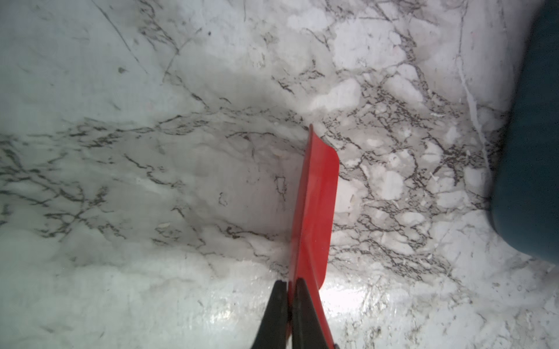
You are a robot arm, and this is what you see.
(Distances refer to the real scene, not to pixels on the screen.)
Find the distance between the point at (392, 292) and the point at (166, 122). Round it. 18cm
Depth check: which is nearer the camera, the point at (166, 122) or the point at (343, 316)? The point at (166, 122)
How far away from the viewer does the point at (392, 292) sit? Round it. 14cm
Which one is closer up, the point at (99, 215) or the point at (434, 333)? The point at (99, 215)
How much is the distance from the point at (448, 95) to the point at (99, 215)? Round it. 22cm
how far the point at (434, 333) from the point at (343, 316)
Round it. 8cm
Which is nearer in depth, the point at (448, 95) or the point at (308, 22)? The point at (308, 22)
